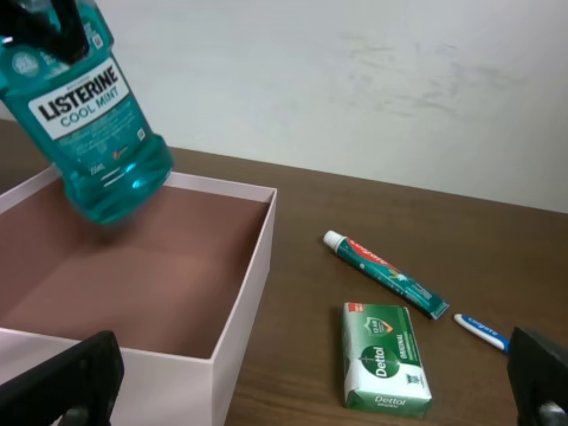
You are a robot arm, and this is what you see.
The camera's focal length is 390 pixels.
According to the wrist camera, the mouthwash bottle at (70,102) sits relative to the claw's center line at 3.7 centimeters up.
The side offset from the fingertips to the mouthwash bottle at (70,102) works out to 13.6 centimeters left.
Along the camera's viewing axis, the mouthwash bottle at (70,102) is 21.9 centimeters out.
